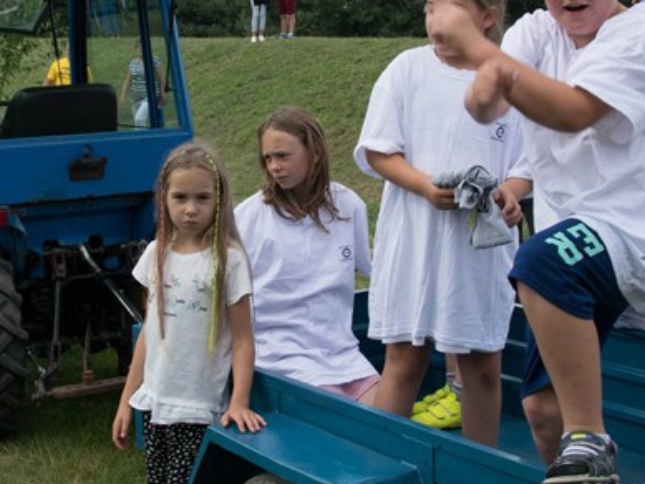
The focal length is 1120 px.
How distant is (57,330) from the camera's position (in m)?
5.16

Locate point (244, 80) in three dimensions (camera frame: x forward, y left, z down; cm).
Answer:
(1721, 121, -251)

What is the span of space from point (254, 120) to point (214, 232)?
39.4ft

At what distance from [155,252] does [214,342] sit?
1.12 feet

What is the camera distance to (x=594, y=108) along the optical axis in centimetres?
243

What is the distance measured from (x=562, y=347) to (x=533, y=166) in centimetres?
50

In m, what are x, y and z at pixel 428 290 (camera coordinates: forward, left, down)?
(3.21, -0.30, 0.14)

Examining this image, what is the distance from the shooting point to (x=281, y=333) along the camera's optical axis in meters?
3.72

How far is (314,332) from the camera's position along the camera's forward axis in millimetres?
3734

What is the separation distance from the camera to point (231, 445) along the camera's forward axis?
3121 millimetres

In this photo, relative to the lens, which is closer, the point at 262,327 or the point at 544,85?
the point at 544,85

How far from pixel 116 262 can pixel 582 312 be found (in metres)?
3.24

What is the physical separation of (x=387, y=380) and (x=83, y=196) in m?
2.33

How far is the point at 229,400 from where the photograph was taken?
11.1ft

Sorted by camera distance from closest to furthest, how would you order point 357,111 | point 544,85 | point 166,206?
1. point 544,85
2. point 166,206
3. point 357,111

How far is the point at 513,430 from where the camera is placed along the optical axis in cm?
425

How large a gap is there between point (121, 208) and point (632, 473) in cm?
277

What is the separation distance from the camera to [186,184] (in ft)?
11.0

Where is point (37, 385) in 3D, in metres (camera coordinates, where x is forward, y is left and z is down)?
(5.10, 1.30, 0.65)

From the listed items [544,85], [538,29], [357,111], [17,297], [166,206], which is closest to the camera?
[544,85]

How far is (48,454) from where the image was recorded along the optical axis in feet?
16.4

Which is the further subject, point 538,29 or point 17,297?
point 17,297

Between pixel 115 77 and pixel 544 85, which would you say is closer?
pixel 544 85
